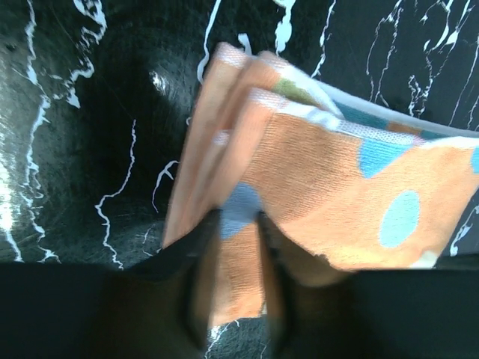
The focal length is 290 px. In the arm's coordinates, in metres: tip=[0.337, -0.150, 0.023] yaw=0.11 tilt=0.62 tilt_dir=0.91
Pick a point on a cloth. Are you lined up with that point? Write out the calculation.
Cloth: at (370, 185)
Where the gripper would land if it went straight down: (236, 220)
Error right in the picture ≈ 0.079 m
Error up in the picture ≈ 0.009 m
Picture right, in the arm's axes = (cos(yaw), sin(yaw)) = (cos(0.11), sin(0.11)) = (0.994, 0.110)
Picture up, in the arm's axes = (-sin(yaw), cos(yaw)) = (-0.110, 0.994)
Move = error right · picture right + error up · picture up = 0.079 · (0.994, 0.110) + 0.009 · (-0.110, 0.994) = (0.078, 0.018) m
Goal = tip + move = (0.337, -0.150) + (0.078, 0.018) = (0.415, -0.132) m
Distance to move = √(0.078² + 0.018²) = 0.080 m
Lined up (within 0.02 m)? 0.080 ≥ 0.02, so no
